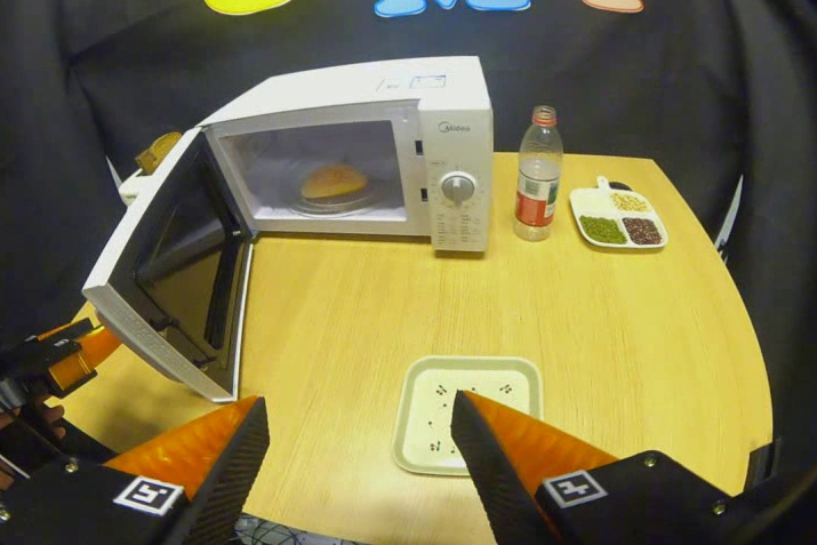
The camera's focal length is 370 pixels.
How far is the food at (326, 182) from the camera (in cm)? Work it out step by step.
Real size ≈ 10.9 cm
Edge pixels: (301, 187), (363, 175)
Apparent size = √((363 - 301)² + (187 - 175)²) = 63 px
Depth = focal length · real size / apparent size = 370 · 10.9 / 63 = 64.0 cm
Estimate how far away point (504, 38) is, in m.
0.604
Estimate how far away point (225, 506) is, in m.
0.078
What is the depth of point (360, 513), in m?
0.263
